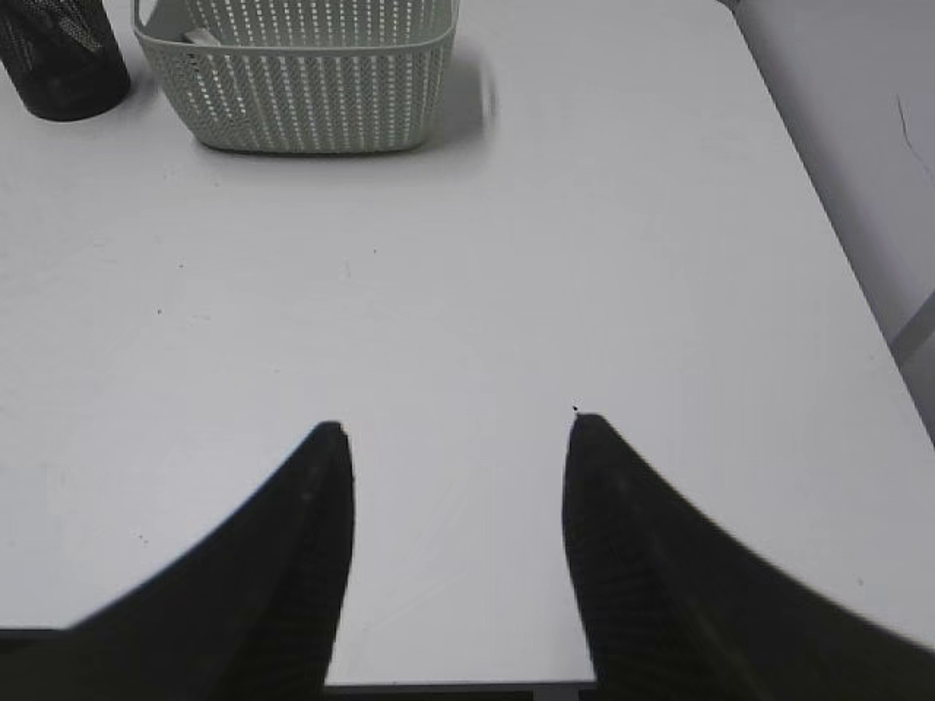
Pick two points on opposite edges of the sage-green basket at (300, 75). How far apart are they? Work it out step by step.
Actual span ≈ 18.1 cm
Edges: (158, 77), (443, 77)
Span in pixels = 443 − 158 = 285 px
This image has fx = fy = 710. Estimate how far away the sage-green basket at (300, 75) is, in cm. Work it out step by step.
Distance = focal length × actual span / span in pixels = 710 × 18.1 / 285 = 45.1 cm
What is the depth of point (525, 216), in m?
0.477
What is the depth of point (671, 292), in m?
0.439
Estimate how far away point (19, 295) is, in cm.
42.5
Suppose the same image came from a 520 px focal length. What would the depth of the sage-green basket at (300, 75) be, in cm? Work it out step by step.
Distance = focal length × actual span / span in pixels = 520 × 18.1 / 285 = 33.0 cm
